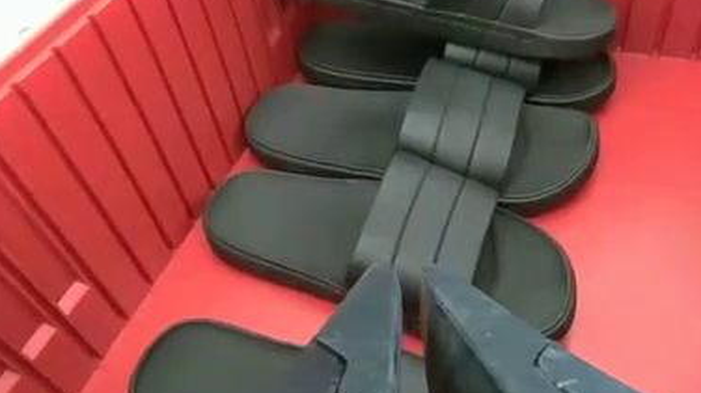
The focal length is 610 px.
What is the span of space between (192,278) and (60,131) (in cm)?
14.8

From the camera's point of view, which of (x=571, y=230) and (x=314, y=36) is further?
(x=314, y=36)

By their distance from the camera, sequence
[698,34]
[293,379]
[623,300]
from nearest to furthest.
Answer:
[293,379] → [623,300] → [698,34]

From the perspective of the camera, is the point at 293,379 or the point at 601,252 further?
the point at 601,252

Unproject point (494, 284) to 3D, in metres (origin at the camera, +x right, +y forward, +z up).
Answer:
(0.090, 0.376, -0.054)

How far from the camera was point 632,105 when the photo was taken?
0.500 metres

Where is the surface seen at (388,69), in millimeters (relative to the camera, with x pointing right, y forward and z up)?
(33, 521, 110)

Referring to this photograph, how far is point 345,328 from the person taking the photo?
7.9 cm

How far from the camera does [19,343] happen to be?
1.107ft

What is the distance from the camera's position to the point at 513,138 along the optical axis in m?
0.421

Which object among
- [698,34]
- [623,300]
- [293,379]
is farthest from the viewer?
[698,34]

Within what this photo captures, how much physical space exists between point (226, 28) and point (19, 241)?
0.222m

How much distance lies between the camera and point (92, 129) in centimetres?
35.4

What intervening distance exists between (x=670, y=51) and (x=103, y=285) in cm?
50.3

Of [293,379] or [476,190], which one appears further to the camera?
[476,190]

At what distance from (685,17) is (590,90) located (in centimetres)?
11.7

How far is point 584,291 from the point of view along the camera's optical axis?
39.3cm

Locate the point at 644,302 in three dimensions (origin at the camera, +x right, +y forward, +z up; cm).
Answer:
(18.6, 38.1, -6.7)

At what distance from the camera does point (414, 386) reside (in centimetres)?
31.5

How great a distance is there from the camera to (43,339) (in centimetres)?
35.3

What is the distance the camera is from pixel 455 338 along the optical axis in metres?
0.080

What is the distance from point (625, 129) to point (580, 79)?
54 millimetres

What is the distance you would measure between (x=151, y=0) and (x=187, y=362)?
0.743ft
